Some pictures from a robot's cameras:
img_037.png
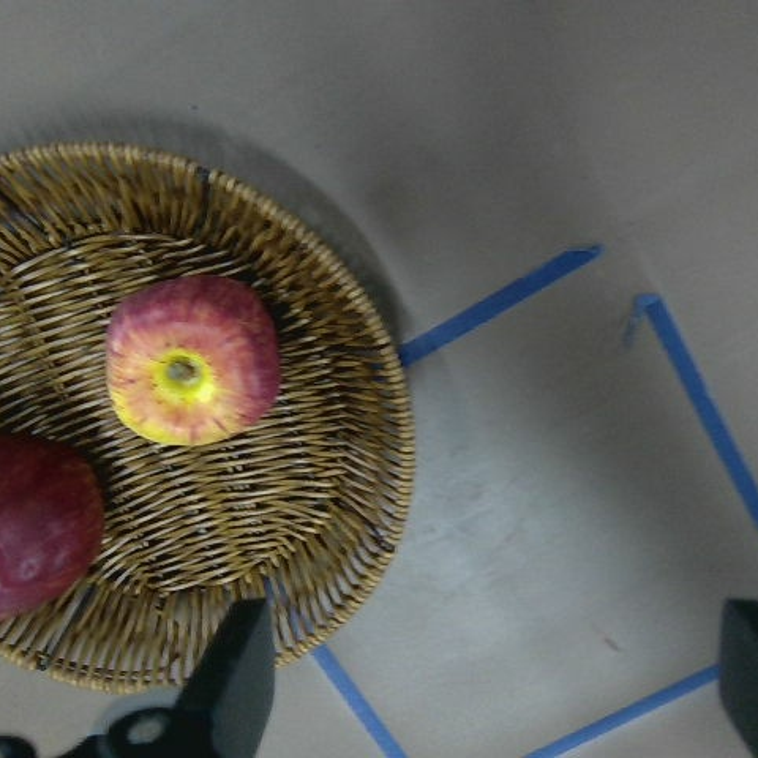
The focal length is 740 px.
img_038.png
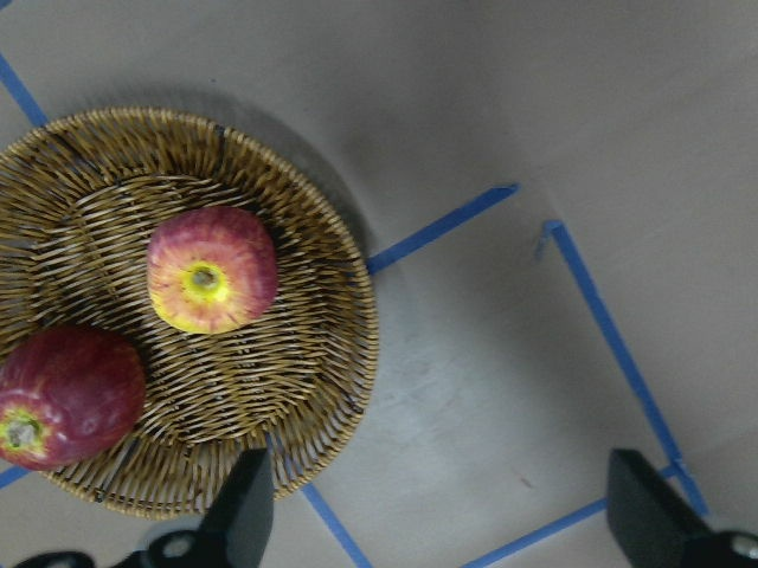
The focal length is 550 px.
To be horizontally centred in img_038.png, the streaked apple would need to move right.
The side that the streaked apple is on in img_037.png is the left.
